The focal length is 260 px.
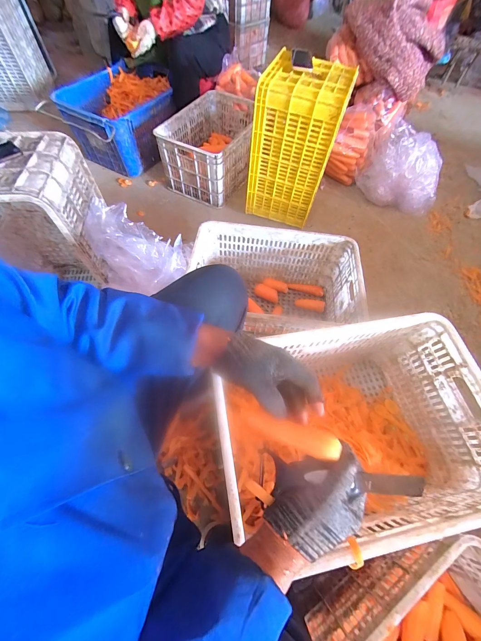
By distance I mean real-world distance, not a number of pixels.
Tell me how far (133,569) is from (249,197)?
4.152 ft

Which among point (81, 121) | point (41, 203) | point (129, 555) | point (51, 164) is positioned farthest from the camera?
point (81, 121)

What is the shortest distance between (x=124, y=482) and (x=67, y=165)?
0.77 metres

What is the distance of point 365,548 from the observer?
43.4 cm

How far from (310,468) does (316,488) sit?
0.02 meters

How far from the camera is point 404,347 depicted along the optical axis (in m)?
0.80

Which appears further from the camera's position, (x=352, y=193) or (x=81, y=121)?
(x=352, y=193)

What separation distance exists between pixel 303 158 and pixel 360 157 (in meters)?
0.45

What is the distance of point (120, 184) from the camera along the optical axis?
1377 millimetres

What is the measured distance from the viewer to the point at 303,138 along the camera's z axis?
92.2 centimetres

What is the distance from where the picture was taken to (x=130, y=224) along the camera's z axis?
2.398ft

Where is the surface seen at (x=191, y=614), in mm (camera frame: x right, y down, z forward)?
(-46, 276, 240)

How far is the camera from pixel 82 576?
6.87 inches

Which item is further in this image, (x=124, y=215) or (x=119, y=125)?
(x=119, y=125)

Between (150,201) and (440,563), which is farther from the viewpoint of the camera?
(150,201)

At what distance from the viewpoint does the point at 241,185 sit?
136.0 centimetres

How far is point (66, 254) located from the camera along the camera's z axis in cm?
99.8

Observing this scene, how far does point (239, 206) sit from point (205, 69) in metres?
0.76

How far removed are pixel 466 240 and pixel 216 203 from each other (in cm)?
123.9

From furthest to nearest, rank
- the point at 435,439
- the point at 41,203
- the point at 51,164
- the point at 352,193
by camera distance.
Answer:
the point at 352,193 → the point at 435,439 → the point at 51,164 → the point at 41,203

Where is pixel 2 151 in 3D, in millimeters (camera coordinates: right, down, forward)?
(-585, -416, 629)

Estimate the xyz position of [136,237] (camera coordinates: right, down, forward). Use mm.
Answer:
(-306, -244, 751)

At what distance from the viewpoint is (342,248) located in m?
0.88
